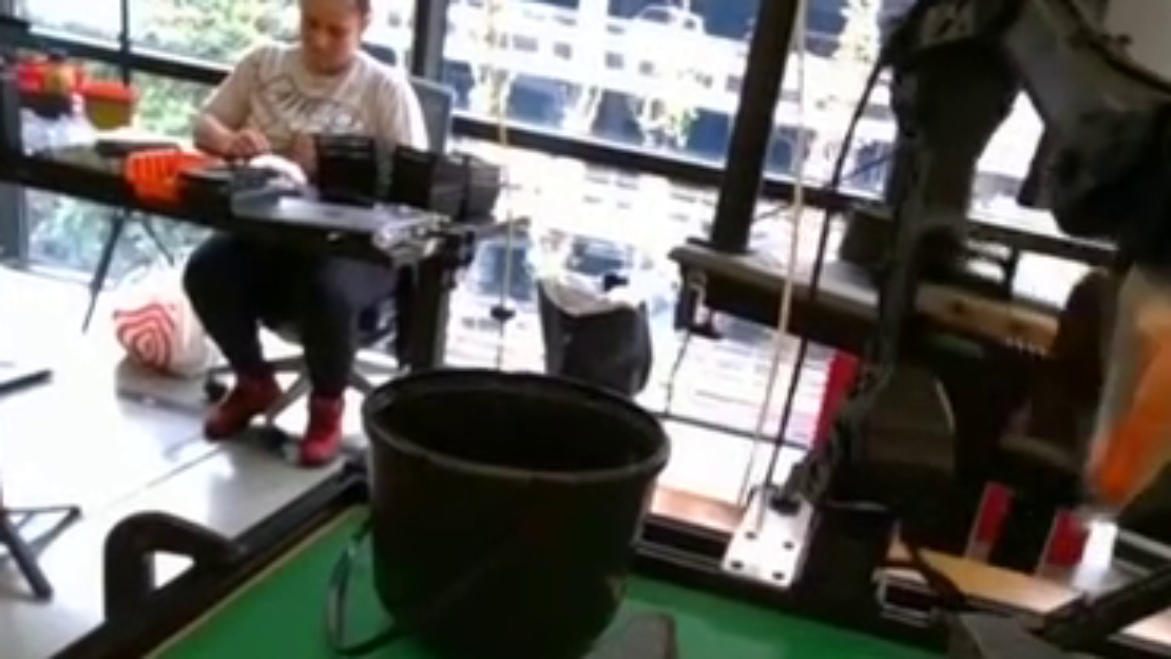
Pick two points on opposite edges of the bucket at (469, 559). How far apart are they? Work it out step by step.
Physical size ≈ 14.7 cm
Edges: (371, 522), (640, 522)
Size in pixels = 640 − 371 = 269 px
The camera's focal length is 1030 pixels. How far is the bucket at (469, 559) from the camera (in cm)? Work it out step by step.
Depth = focal length × physical size / size in pixels = 1030 × 14.7 / 269 = 56.3 cm
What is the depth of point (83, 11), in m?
3.195
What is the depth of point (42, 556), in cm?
213.4
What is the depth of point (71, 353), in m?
3.174
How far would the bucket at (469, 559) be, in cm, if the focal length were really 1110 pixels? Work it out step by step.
Depth = focal length × physical size / size in pixels = 1110 × 14.7 / 269 = 60.7 cm
